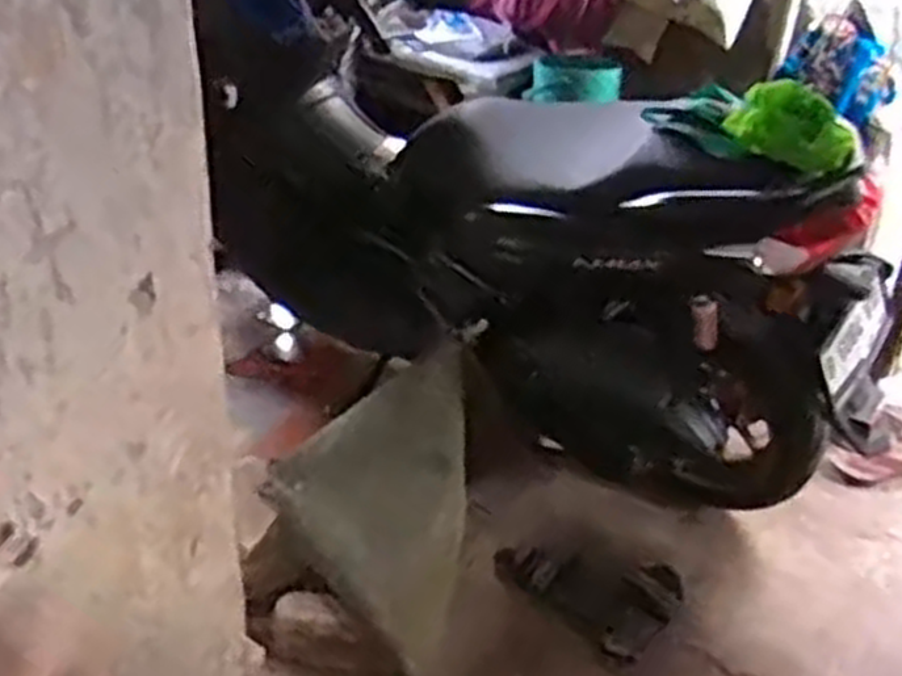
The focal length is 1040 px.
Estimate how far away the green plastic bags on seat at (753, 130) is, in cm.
165.6
